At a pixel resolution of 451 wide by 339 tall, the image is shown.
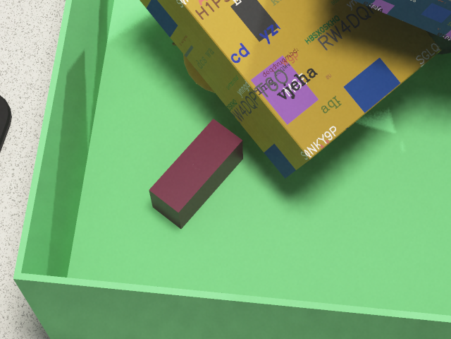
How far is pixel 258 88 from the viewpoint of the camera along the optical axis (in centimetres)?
92.9

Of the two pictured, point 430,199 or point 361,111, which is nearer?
point 361,111

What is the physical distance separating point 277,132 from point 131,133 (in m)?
0.174

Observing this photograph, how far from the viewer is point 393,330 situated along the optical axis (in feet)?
2.771

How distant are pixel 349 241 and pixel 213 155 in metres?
0.141

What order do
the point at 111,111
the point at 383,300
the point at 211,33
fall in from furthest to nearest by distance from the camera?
the point at 111,111, the point at 383,300, the point at 211,33

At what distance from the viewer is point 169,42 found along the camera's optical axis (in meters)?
1.095

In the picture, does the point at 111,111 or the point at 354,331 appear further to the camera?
the point at 111,111

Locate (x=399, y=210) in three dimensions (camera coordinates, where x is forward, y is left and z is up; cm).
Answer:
(102.3, -15.4, -3.6)

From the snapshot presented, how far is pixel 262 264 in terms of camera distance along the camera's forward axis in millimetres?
1006

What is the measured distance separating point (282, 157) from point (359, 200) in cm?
10.4

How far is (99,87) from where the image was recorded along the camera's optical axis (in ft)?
3.536

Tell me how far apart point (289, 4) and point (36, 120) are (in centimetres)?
26.9

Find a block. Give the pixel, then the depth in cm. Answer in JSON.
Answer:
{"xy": [196, 174], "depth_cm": 99.7}

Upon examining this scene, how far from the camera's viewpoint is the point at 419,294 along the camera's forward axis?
0.993m

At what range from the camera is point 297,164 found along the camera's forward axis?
95.0 cm

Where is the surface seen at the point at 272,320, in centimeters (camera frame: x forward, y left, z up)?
(85.8, -3.5, -11.2)

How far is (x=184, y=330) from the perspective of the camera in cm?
90.9
